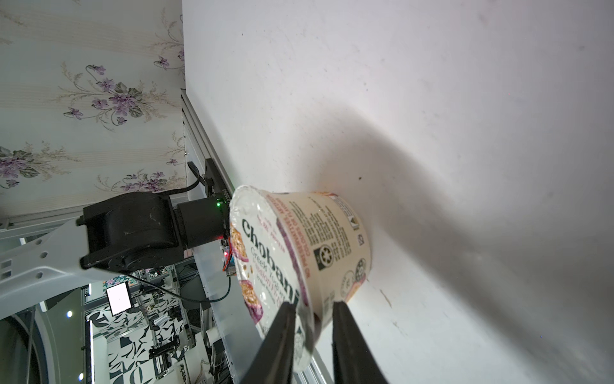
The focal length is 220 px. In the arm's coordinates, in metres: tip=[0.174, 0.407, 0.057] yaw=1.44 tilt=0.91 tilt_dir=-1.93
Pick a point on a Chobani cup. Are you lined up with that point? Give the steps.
Chobani cup: pixel (301, 251)
Where the gripper would land, going straight down: (360, 278)
Gap right in the image ≈ 0.002 m
Gap up in the image ≈ 0.031 m
Image right, in the arm's axes = (cos(yaw), sin(yaw)) = (cos(1.44), sin(1.44)) = (0.130, 0.991)
Image up, in the arm's axes = (-sin(yaw), cos(yaw)) = (-0.991, 0.130)
Move = gap right · image right + gap up · image up = 0.002 · (0.130, 0.991) + 0.031 · (-0.991, 0.130) = (-0.030, 0.006) m
New position = tip + move = (0.174, 0.407) + (-0.030, 0.006) = (0.144, 0.413) m
Length of the move = √((-0.030)² + 0.006²) = 0.031 m
Lined up (within 0.02 m)? 0.031 ≥ 0.02, so no
